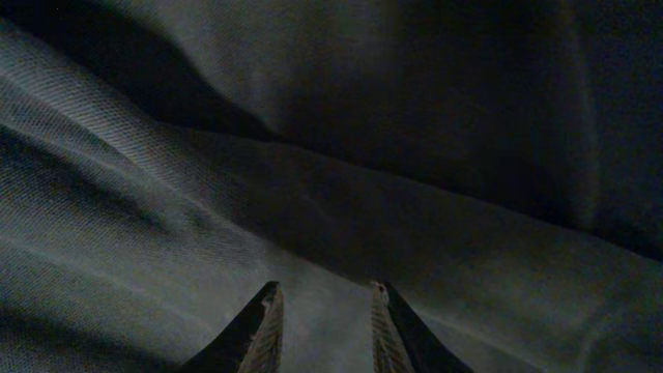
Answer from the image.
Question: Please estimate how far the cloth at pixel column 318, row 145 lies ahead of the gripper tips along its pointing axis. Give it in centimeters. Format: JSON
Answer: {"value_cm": 4.1}

